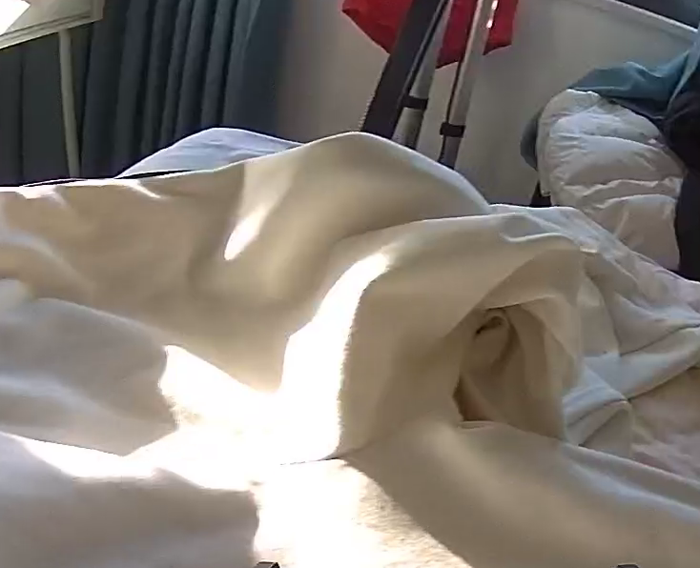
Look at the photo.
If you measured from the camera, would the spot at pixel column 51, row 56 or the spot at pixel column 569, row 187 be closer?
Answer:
spot at pixel column 569, row 187
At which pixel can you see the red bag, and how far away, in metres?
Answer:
column 384, row 4, 1.47 metres
